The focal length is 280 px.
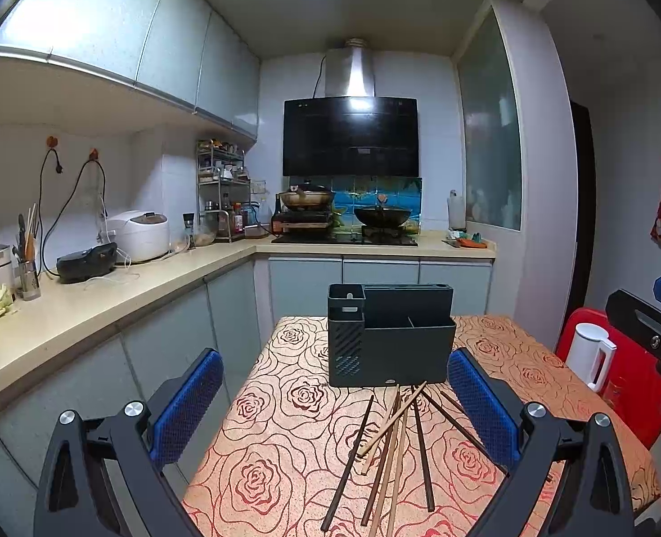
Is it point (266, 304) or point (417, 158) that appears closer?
point (266, 304)

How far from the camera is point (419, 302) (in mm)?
446

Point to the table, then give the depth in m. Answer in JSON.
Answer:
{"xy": [290, 426], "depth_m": 0.348}

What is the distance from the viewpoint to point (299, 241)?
1.389 m

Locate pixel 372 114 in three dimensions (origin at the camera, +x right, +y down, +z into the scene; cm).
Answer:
(25.4, -95.2, 150.8)

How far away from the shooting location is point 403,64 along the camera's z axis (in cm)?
149.7

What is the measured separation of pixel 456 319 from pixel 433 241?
88.3 centimetres

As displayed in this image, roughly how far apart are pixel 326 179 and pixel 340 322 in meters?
1.498

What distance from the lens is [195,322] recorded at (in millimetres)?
850

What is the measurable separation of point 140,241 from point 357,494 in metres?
1.106

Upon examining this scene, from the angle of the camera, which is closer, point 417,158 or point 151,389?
point 151,389

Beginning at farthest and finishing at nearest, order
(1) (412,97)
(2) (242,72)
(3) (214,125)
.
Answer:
(1) (412,97)
(2) (242,72)
(3) (214,125)

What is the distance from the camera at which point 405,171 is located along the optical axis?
1574 mm

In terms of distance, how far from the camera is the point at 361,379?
438 millimetres

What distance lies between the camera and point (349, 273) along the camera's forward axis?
4.296ft

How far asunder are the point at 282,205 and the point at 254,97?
816 millimetres

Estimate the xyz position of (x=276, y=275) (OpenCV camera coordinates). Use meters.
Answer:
(-0.268, 0.034, 1.362)

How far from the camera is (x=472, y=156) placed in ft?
4.786
